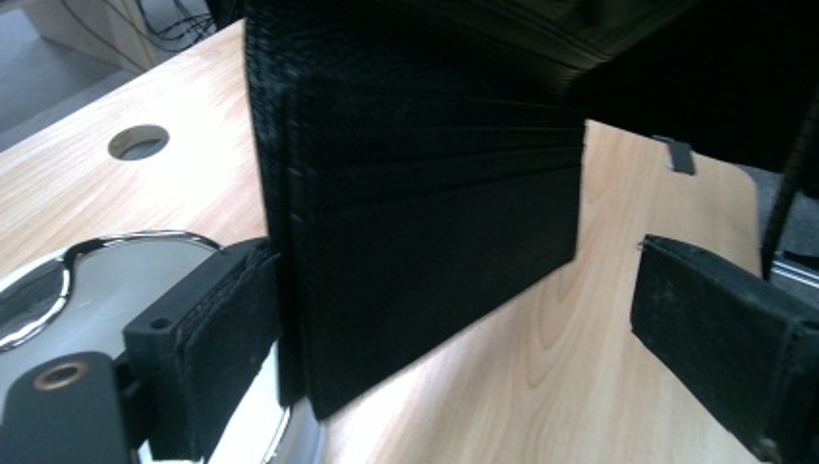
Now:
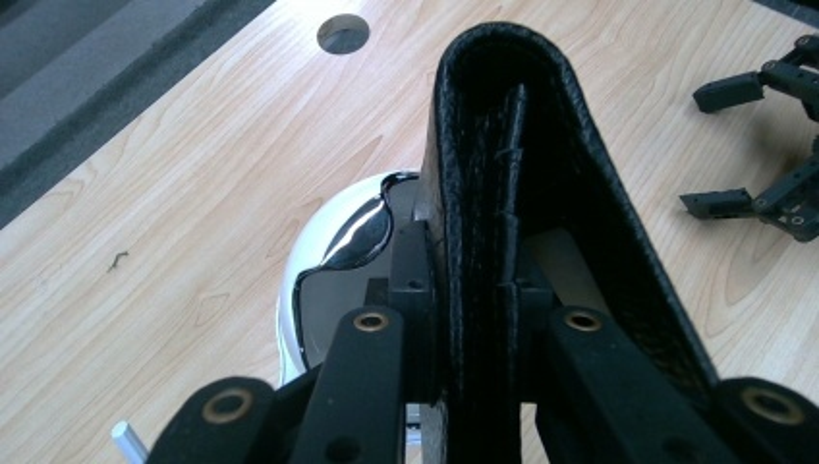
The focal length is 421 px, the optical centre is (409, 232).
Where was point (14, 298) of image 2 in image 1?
out of view
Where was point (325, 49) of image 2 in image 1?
[118, 157]
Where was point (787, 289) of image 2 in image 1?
[591, 327]
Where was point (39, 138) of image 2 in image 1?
out of view
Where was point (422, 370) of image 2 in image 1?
moved
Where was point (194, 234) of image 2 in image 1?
out of view
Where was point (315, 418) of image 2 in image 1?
on the gripper
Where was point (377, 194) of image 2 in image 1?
[60, 255]
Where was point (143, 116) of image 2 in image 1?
out of view
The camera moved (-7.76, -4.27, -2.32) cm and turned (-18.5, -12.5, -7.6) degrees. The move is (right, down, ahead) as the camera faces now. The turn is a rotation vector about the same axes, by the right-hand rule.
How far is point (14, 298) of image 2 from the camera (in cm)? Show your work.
Match in image 1: out of view, so can't triangulate
Estimated depth ~ 31.4 cm
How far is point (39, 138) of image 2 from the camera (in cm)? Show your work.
Match in image 1: out of view, so can't triangulate
Estimated depth ~ 107.4 cm
